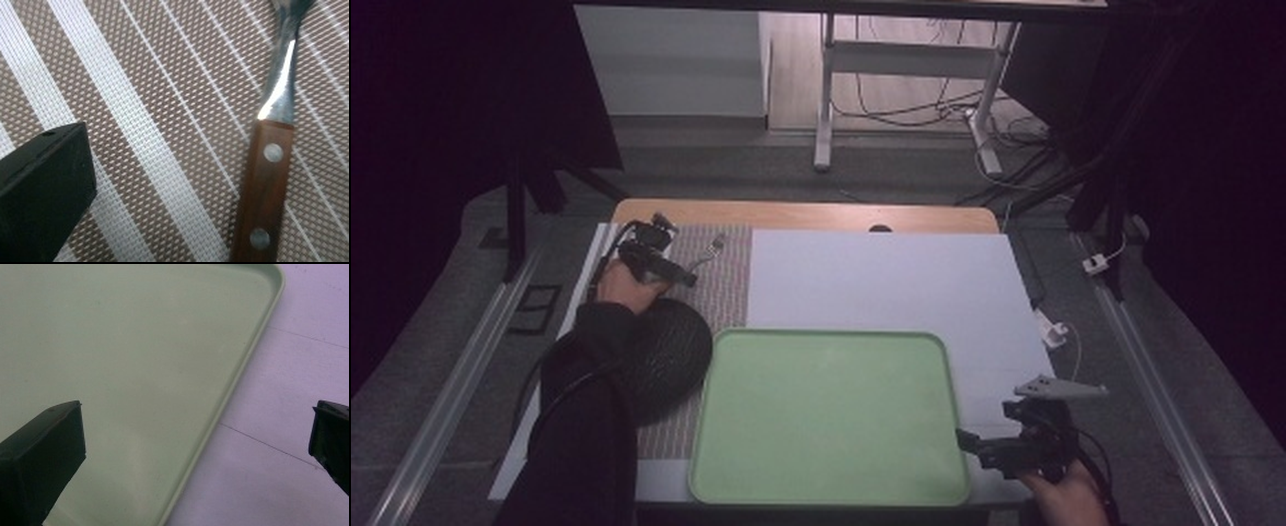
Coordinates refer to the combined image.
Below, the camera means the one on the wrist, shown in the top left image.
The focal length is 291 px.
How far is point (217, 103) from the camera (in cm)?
10.1
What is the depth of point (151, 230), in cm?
9.5
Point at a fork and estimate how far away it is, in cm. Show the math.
Position in the image: (262, 221)
Edge pixels: (247, 157), (289, 163)
Size in pixels = sqrt((289 - 247)^2 + (163 - 157)^2) = 42 px
Physical size ≈ 1.2 cm
Depth = focal length * physical size / size in pixels = 291 * 1.2 / 42 = 8.3 cm
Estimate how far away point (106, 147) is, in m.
0.097
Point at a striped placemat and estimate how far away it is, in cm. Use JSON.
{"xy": [134, 101], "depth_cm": 9.9}
